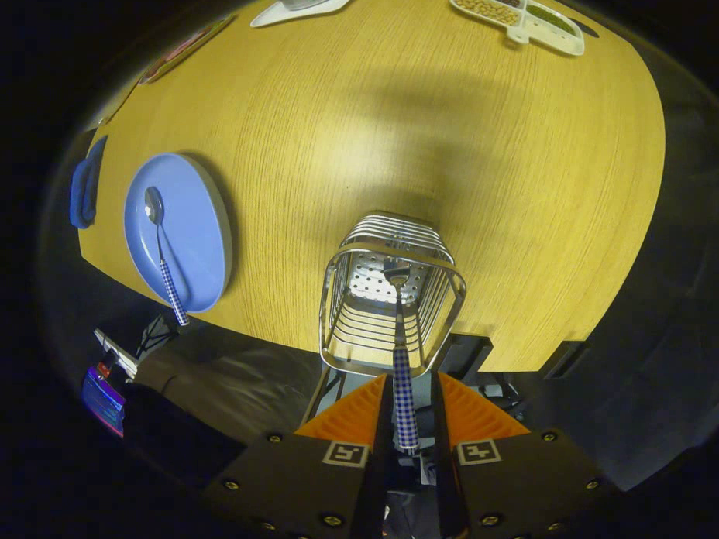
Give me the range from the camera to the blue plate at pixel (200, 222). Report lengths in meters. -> Approximately 0.25 m
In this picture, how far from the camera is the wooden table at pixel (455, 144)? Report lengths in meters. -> Approximately 0.18 m
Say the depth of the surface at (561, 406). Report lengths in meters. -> Approximately 0.47 m
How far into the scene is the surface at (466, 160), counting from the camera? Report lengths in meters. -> Approximately 0.18 m
